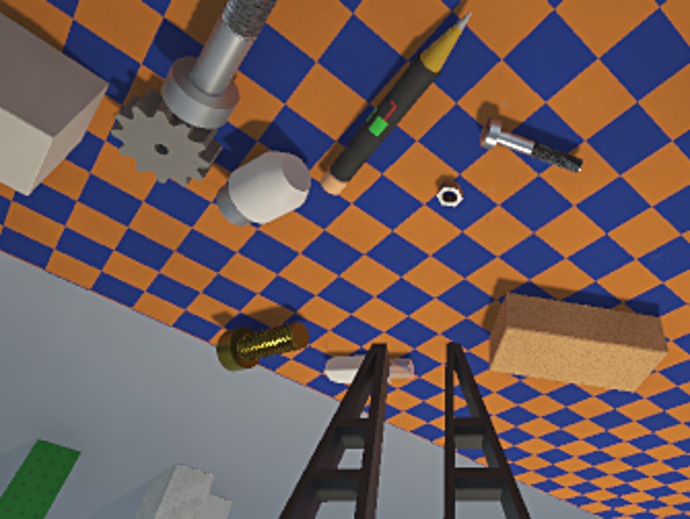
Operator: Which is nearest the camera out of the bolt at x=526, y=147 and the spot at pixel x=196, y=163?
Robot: the bolt at x=526, y=147
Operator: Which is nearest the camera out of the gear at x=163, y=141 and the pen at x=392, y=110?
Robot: the pen
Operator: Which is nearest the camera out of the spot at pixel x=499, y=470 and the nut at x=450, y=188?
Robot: the spot at pixel x=499, y=470
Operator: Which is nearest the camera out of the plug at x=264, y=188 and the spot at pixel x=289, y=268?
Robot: the plug at x=264, y=188
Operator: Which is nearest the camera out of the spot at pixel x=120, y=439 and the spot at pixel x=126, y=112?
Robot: the spot at pixel x=126, y=112
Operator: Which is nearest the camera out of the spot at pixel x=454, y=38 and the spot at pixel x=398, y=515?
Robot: the spot at pixel x=454, y=38
